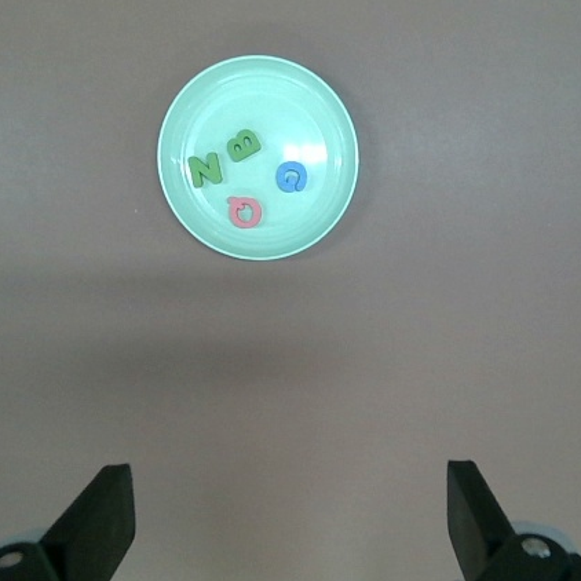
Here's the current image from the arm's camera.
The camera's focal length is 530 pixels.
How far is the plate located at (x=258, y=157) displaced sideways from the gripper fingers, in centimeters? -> Left by 5.4 cm.
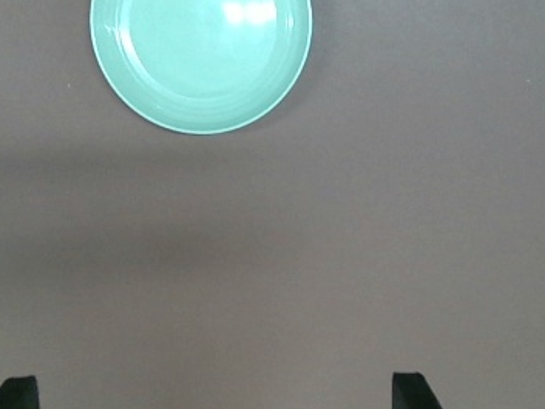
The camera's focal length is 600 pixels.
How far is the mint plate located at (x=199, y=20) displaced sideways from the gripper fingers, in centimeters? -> Left by 3.6 cm.
